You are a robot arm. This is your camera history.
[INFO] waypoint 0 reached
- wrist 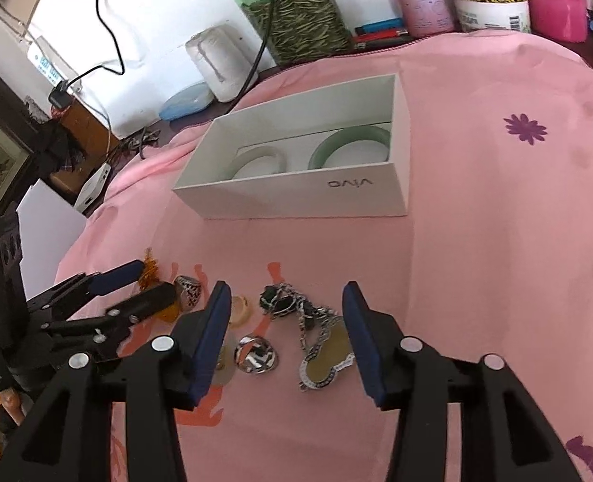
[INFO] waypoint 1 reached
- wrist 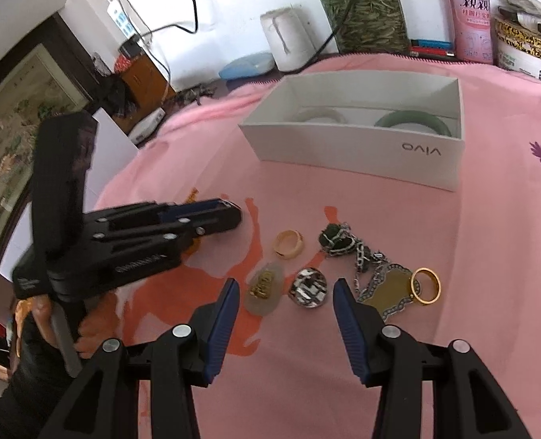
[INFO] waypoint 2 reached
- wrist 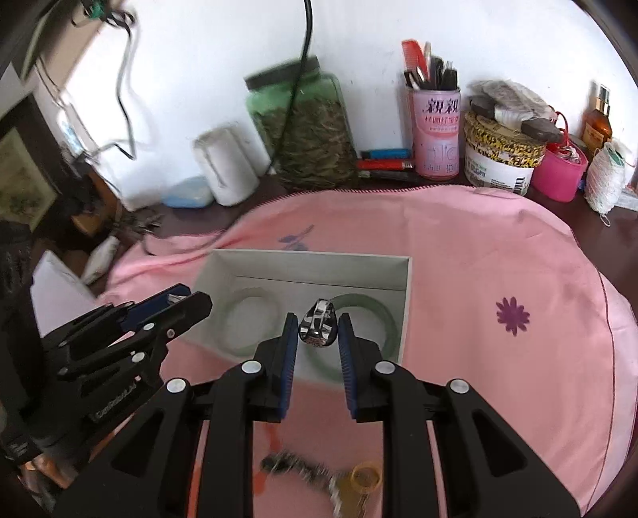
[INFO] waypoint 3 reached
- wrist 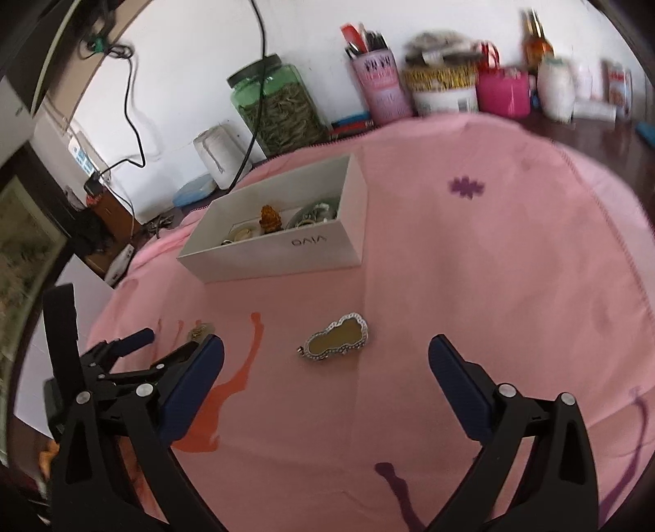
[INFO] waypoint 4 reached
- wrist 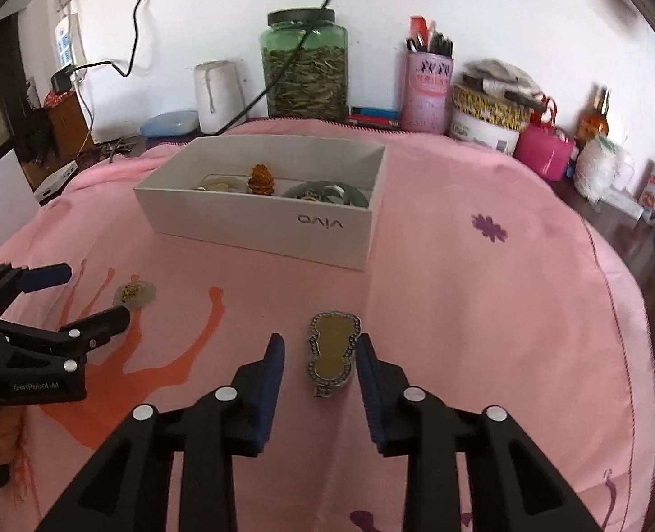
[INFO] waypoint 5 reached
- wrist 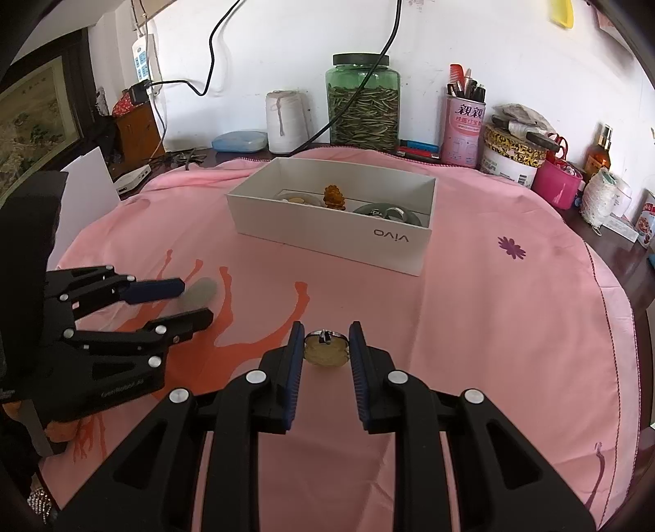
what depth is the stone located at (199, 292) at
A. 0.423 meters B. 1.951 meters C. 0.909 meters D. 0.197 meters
D
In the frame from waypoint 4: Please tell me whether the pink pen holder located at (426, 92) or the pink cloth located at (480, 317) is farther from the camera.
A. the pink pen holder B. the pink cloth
A
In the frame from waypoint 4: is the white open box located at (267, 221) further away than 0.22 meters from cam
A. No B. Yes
A
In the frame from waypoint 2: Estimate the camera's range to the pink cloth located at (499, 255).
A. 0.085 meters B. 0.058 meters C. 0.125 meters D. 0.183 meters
D
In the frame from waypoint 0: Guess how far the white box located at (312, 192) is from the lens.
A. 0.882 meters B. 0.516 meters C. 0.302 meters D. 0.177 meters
D
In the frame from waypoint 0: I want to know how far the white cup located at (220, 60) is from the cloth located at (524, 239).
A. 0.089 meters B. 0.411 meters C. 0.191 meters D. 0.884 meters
B
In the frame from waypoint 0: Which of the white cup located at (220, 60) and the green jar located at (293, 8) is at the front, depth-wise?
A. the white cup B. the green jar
B
